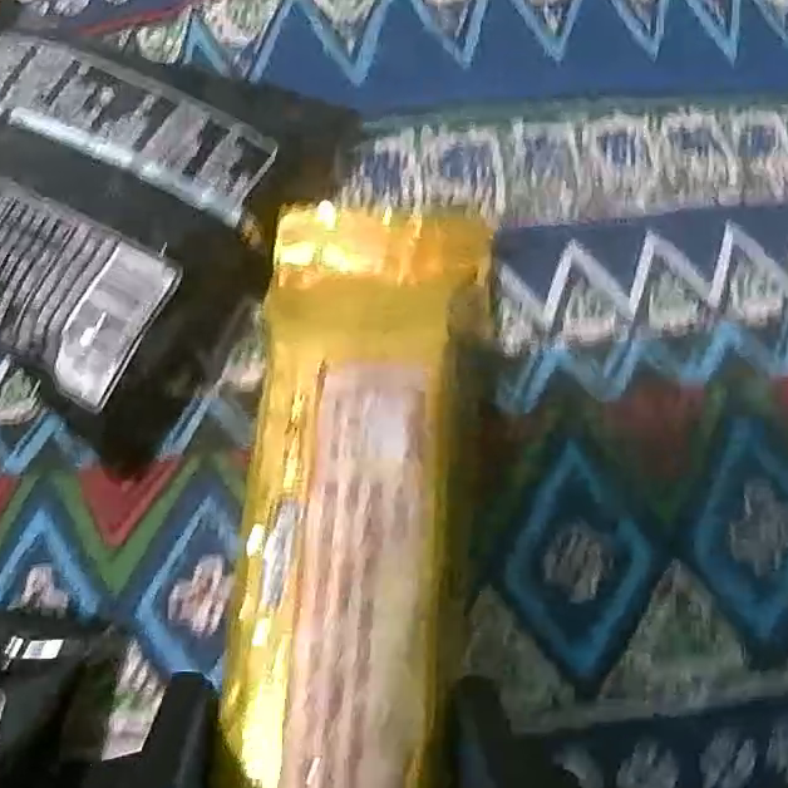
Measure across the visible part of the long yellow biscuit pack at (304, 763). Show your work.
Actual size: about 2.9 cm
Opposite edges: (222, 755), (437, 778)
Size in the image = sqrt((437 - 222)^2 + (778 - 755)^2) = 216 px
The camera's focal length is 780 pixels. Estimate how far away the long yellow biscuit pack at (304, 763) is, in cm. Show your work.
Depth = focal length * actual size / size in the image = 780 * 2.9 / 216 = 10.5 cm
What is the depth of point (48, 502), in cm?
15.9
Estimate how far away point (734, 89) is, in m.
0.149
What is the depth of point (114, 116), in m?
0.147
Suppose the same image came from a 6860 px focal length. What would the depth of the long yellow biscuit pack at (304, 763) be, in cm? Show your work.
Depth = focal length * actual size / size in the image = 6860 * 2.9 / 216 = 92.1 cm
